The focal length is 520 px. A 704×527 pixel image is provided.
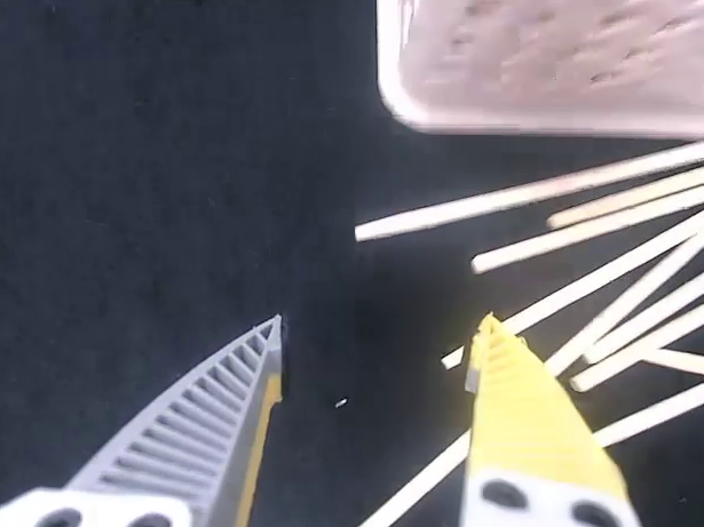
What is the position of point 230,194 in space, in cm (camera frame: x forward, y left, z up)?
(16.8, 3.9, 2.2)

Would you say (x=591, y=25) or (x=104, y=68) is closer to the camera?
(x=591, y=25)

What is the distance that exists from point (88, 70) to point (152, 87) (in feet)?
0.07

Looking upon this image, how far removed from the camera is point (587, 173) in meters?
0.18

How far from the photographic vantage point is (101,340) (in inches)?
6.33

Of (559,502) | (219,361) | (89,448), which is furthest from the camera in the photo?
(89,448)

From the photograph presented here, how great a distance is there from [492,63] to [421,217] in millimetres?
53

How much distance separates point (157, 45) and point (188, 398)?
12.5cm

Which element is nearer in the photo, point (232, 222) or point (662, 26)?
point (662, 26)

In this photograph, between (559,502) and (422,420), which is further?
(422,420)

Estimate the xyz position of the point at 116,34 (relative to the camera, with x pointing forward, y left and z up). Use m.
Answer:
(0.169, 0.077, 0.075)

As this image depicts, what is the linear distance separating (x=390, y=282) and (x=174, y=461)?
0.10 meters

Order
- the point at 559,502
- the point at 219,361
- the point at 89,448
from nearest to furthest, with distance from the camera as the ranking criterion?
the point at 559,502
the point at 219,361
the point at 89,448

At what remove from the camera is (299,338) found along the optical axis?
167 millimetres

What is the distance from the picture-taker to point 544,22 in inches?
4.70

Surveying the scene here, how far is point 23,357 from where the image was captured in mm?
158

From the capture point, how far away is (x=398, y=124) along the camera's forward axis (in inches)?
6.89

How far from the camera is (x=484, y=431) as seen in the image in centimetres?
9.0

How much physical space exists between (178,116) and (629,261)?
16.0 cm

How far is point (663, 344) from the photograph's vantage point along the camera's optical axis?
182mm

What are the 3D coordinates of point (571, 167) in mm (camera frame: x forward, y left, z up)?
(181, -76, 33)

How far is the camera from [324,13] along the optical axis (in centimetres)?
17.6
